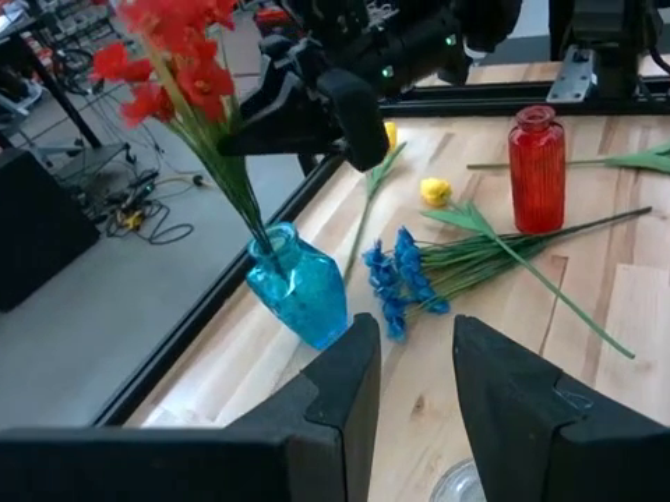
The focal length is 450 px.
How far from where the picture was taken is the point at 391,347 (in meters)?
0.427

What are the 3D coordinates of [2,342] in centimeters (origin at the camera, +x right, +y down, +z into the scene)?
(-151.9, 42.0, 219.7)

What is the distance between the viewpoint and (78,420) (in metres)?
1.692

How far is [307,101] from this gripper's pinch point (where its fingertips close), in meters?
0.242

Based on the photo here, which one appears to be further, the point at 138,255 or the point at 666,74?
the point at 138,255

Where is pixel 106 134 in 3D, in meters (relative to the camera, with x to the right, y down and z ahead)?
(-1.739, -0.892, 3.623)

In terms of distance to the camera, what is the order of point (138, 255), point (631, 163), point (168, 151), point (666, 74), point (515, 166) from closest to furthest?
point (515, 166) → point (631, 163) → point (666, 74) → point (138, 255) → point (168, 151)

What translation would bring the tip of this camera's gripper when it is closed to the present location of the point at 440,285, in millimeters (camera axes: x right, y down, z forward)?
(87, 15, 345)

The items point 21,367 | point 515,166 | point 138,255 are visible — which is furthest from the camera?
point 138,255

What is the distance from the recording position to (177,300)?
6.582 feet

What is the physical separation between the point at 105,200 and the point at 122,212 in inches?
11.73

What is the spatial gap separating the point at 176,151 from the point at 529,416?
3.393 m

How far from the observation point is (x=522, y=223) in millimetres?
469

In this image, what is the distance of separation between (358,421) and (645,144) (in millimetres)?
603

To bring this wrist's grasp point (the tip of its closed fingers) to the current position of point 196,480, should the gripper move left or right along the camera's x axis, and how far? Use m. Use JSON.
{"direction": "left", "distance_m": 0.031}

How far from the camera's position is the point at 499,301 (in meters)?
0.424

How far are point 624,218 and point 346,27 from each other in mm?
344

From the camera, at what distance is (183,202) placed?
103.72 inches

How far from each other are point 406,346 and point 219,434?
0.401 meters

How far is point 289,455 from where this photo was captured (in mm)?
36

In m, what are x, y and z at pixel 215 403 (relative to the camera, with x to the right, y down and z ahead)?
(-0.115, 0.148, 0.448)

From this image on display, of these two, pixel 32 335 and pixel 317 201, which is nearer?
pixel 317 201

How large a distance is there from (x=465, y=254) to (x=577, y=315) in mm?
125

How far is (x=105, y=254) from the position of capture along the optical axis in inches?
97.90

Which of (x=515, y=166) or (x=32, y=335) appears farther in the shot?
(x=32, y=335)

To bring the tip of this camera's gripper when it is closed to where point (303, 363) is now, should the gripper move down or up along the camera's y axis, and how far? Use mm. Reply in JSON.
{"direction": "down", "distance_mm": 91}

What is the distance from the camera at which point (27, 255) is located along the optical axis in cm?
237.2
